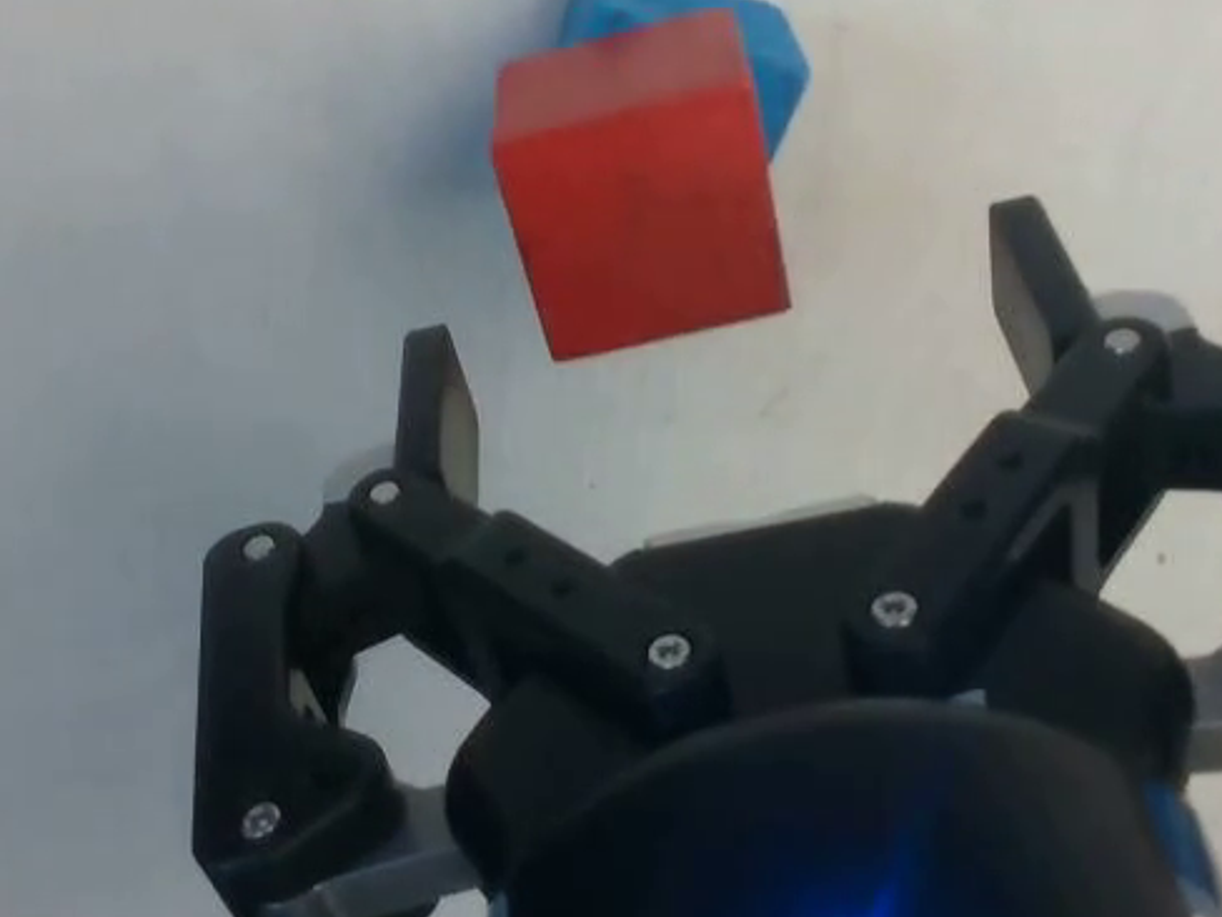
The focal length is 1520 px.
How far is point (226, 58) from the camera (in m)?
0.375
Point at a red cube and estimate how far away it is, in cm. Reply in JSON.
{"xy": [629, 156], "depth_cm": 28.1}
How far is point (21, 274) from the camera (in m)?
0.408
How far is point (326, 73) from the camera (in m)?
0.376
